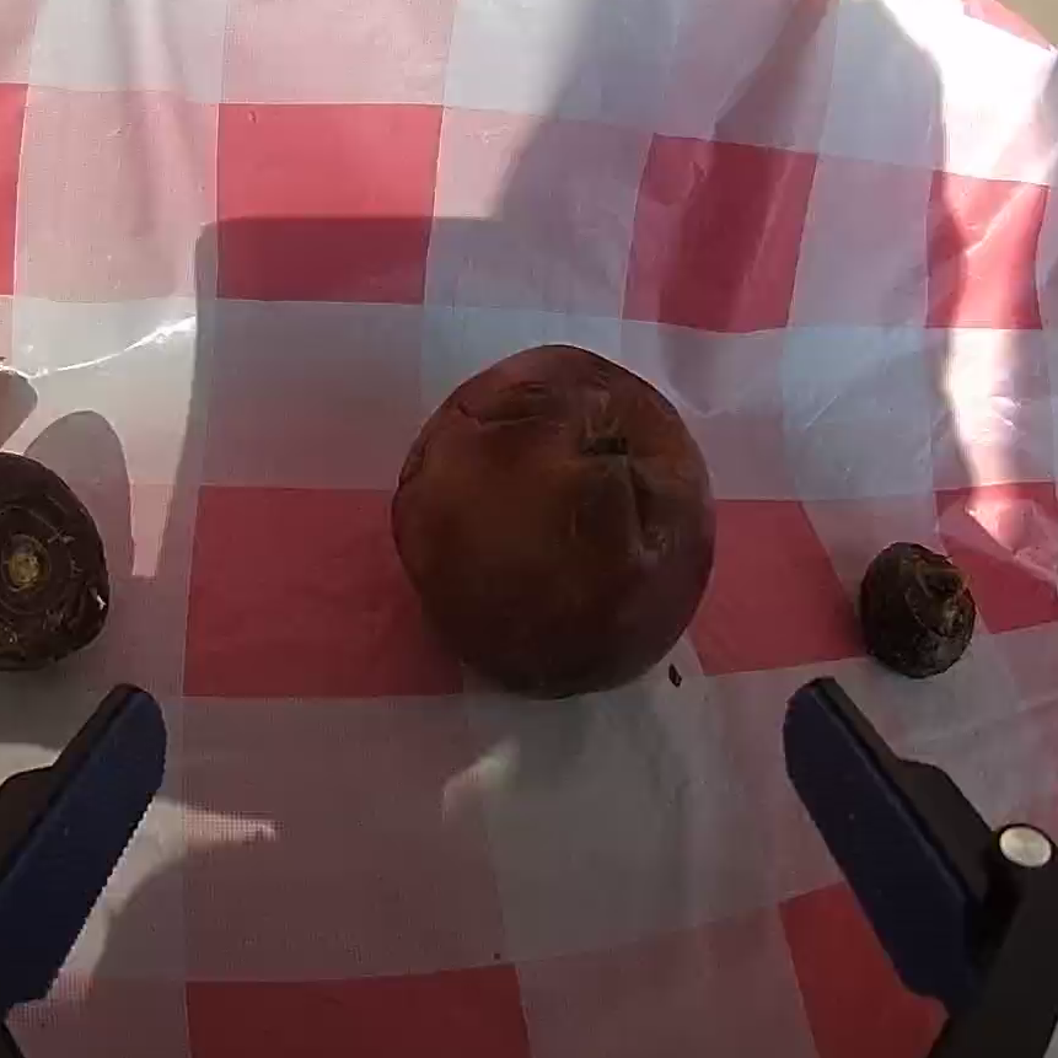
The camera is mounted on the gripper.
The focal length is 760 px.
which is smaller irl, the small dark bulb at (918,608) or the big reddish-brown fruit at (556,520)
the small dark bulb
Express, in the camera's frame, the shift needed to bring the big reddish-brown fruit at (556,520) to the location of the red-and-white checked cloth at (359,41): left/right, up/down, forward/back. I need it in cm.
left by 4.0 cm, up by 10.8 cm, forward by 3.3 cm
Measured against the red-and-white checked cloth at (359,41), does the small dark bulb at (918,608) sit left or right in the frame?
right
